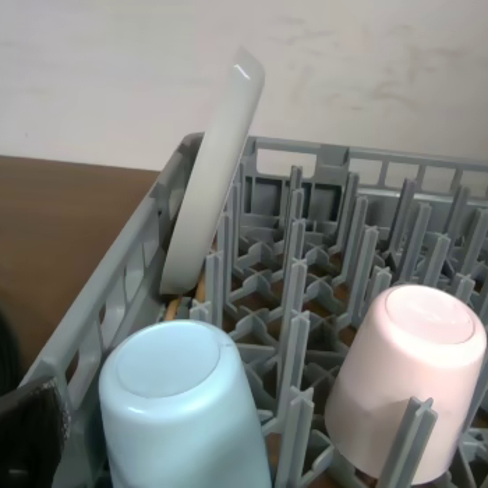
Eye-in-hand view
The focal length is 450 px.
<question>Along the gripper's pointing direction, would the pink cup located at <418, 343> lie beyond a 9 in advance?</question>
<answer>No</answer>
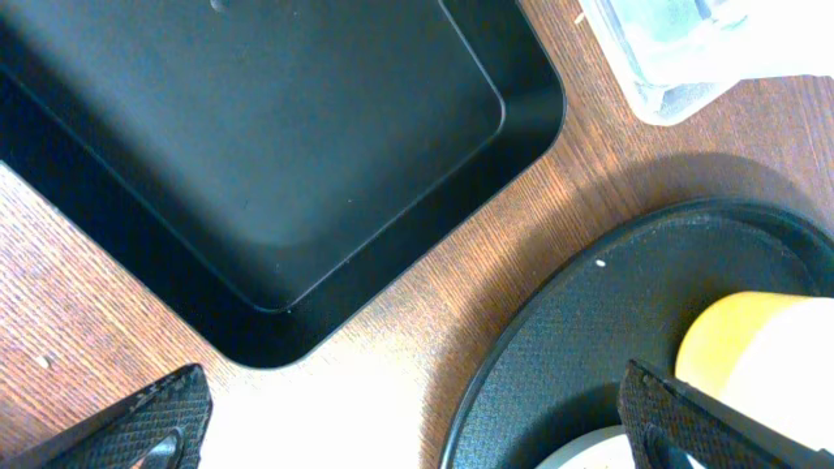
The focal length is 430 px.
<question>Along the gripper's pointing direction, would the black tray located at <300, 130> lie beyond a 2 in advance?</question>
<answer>Yes</answer>
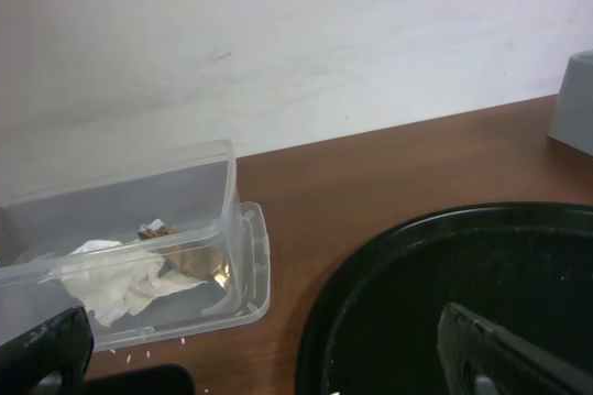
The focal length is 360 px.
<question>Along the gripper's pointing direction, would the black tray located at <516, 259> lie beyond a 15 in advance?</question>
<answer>No</answer>
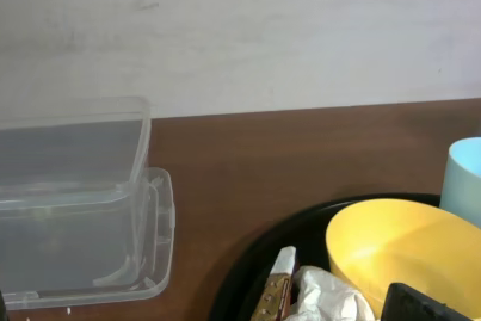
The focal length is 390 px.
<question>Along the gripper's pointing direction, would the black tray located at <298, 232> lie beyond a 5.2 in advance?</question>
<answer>Yes</answer>
